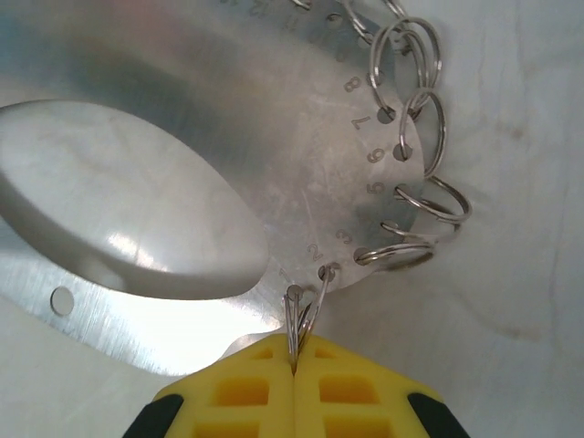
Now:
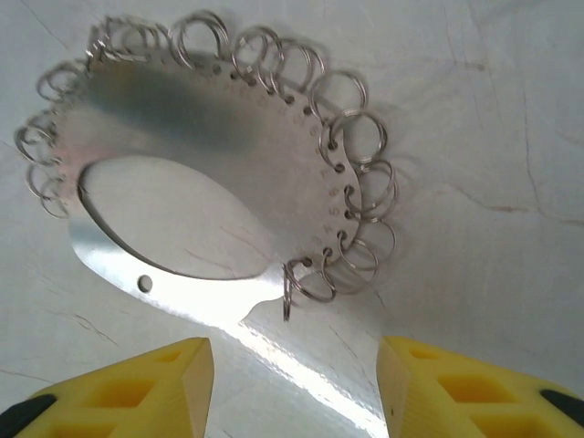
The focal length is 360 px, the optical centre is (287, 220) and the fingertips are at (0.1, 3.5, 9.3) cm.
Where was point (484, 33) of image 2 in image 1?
[530, 84]
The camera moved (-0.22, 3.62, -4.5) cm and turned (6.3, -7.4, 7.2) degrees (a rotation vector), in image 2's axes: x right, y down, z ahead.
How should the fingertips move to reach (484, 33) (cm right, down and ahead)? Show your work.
Match in image 1: (530, 84)
Lens distortion: small
Without the rotation = (530, 84) rotated by (-6.3, 7.4, -7.2) degrees = (574, 83)
Parallax in x = 574 − 484 = 90 px
Pixels from centre = 574 − 287 = 287 px
Depth = (focal length × move right − pixels from centre × move ahead) / parallax = (360 × (-0.22) − 287 × (-4.5)) / 90 = (-79.2 − (-1291.5)) / 90 = 1212.3 / 90 = 13.5 cm
Right of the camera ≈ 7.5 cm
Down from the camera ≈ -7.2 cm
Offset = (right, down, depth) − fingertips = (7.5, -7.2, 13.5) − (0.1, 3.5, 9.3) = (7.4, -10.7, 4.2) cm
Is that point where the fingertips would close? no
